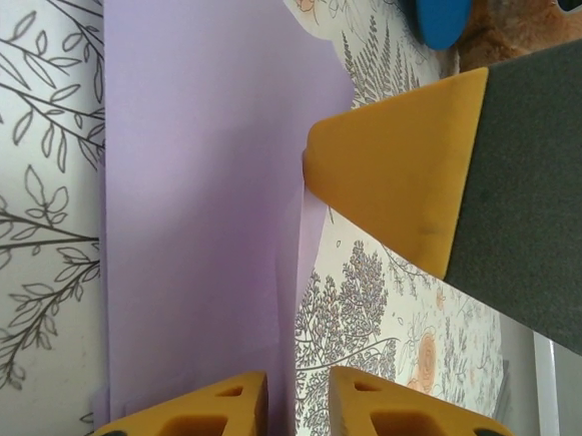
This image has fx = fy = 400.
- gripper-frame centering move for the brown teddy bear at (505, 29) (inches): 6 right and 4 up
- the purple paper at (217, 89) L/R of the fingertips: left
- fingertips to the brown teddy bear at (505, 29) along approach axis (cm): 26
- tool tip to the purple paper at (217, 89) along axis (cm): 4
